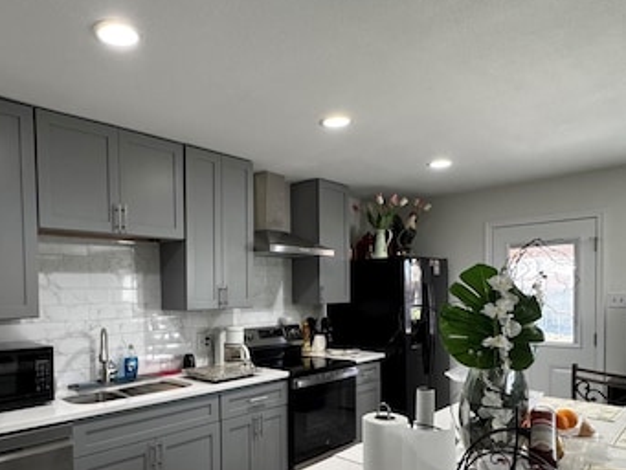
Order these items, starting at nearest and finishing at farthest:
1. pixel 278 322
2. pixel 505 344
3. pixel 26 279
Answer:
pixel 505 344
pixel 26 279
pixel 278 322

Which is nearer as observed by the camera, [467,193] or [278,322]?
[278,322]

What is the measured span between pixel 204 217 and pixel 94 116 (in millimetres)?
920

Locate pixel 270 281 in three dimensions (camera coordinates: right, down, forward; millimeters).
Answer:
(-388, 430, 4188)

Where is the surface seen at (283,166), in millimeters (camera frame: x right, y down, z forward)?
(-250, -485, 3794)

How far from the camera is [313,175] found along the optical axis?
4.13 metres

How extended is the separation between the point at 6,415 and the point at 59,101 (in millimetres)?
1494

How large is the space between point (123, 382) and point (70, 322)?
0.49m

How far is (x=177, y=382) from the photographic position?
2.84m

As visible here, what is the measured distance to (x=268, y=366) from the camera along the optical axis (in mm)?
3617

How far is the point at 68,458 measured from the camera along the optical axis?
197cm

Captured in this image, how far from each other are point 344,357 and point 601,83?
97.8 inches

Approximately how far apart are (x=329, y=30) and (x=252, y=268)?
7.15 ft

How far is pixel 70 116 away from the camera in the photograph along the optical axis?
98.5 inches

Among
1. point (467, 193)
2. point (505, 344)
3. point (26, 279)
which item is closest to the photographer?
point (505, 344)

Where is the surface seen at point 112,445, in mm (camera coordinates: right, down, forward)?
(-989, 1036, 2168)

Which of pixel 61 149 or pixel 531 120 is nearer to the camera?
pixel 61 149

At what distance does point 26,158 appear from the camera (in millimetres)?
2278

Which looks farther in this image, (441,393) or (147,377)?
(441,393)

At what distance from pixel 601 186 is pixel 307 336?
106 inches

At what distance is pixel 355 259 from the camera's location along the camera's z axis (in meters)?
4.66

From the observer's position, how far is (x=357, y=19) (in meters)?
1.85

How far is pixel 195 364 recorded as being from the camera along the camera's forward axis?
3.29m
